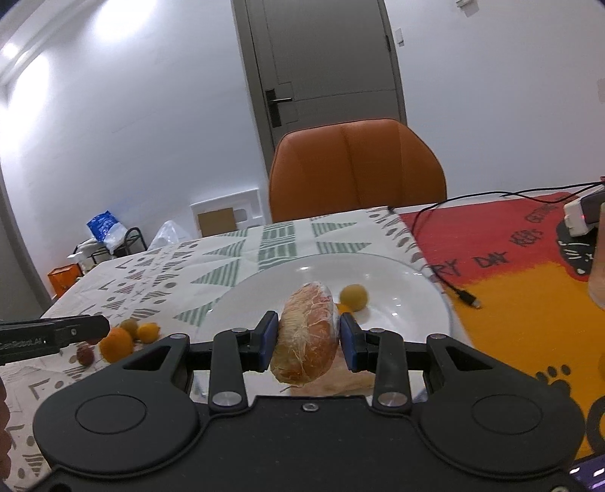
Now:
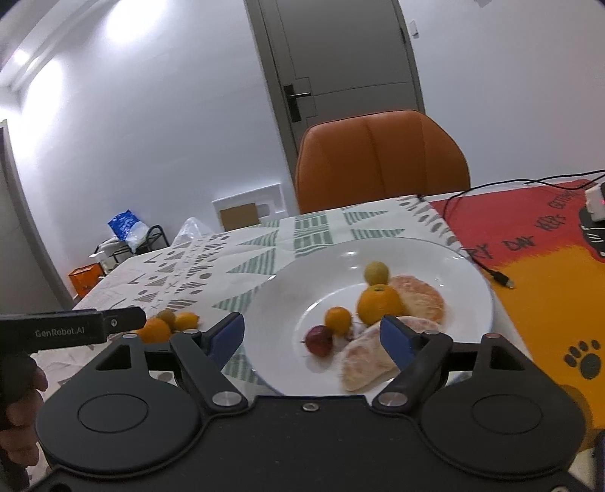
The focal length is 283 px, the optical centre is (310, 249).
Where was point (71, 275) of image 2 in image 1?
[50, 275]
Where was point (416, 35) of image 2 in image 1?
[401, 43]
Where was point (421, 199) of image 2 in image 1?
[391, 211]
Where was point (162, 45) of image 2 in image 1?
[148, 45]
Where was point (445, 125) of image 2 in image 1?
[427, 134]
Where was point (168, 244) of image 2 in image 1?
[146, 247]
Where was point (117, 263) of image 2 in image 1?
[94, 265]
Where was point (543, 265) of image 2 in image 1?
[515, 283]
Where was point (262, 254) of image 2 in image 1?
[226, 265]
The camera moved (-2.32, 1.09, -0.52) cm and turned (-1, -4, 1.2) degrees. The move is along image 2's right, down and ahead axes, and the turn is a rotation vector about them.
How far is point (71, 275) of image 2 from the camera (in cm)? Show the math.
In image 1: (50, 275)
Lens distortion: too large to triangulate
Depth by eye ≈ 192.7 cm
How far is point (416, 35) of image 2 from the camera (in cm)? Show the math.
In image 1: (401, 43)
Lens distortion: too large to triangulate
Depth by eye ≈ 117.2 cm
